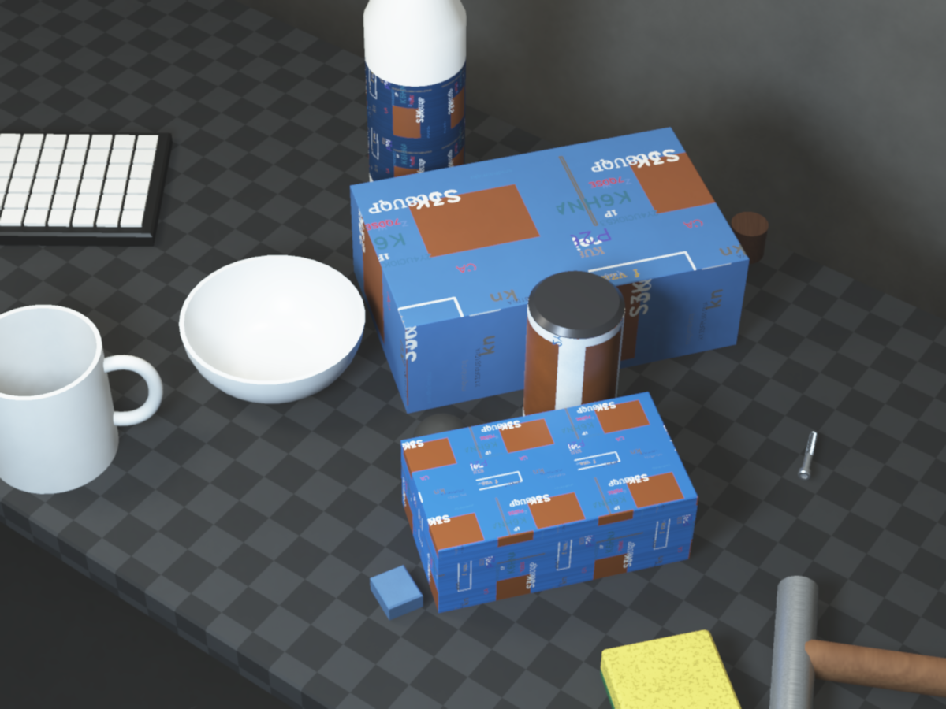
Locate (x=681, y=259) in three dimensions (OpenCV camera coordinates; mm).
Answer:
(150, -68, 1353)

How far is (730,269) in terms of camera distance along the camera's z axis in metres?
1.357

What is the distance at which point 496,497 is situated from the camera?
122.3 cm

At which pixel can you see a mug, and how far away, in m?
[67, 417], 1.263 m

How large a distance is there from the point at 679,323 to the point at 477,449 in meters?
0.215

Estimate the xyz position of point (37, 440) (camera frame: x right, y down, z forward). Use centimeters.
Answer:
(-29.4, 5.8, 126.8)

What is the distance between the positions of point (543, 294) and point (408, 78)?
0.219m

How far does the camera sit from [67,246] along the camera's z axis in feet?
4.880

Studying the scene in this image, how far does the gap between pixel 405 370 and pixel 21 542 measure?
0.943 metres

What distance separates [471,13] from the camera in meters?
1.870

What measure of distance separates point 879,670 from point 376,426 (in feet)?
1.300

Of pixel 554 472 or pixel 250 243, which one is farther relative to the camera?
pixel 250 243

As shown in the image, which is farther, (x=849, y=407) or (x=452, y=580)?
(x=849, y=407)

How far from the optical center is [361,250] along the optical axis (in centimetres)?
141.6

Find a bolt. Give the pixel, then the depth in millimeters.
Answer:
(808, 458), 1328 millimeters

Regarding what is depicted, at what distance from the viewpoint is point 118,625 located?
80.77 inches

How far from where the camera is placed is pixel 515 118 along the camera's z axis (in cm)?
192.3

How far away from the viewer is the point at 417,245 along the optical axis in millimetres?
1361

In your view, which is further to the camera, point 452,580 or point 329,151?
point 329,151
